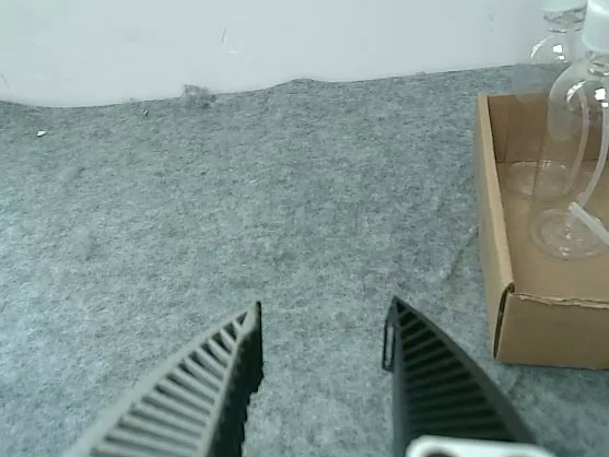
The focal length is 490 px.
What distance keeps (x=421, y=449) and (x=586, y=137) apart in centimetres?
19.6

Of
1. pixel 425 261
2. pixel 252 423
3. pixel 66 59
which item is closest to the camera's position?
pixel 252 423

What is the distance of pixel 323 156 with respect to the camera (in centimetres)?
36.5

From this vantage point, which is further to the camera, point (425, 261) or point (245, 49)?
point (245, 49)

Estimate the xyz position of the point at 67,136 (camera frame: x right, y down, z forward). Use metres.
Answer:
(-0.219, -0.085, 0.460)

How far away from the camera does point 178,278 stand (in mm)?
299

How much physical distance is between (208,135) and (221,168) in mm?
57

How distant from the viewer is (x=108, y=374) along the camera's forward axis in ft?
0.84

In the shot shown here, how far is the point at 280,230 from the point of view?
31.3 centimetres

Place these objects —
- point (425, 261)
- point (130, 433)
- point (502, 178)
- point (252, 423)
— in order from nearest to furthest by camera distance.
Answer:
point (130, 433) < point (252, 423) < point (425, 261) < point (502, 178)

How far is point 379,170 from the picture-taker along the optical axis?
342 mm

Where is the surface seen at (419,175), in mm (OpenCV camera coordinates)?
(77, -36, 330)

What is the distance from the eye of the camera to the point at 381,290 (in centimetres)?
26.4

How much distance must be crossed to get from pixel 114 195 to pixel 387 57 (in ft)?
0.84

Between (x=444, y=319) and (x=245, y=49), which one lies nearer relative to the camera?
(x=444, y=319)

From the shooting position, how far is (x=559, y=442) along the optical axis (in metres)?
0.19

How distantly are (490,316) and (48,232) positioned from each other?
0.30 metres

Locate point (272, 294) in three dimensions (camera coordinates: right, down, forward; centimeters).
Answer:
(-1.8, 3.7, 27.4)

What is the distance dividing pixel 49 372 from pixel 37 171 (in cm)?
22.1

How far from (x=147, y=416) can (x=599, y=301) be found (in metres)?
0.17

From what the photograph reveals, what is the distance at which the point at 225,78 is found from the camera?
0.47 metres

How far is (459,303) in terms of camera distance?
248 mm

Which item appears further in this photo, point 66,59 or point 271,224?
point 66,59
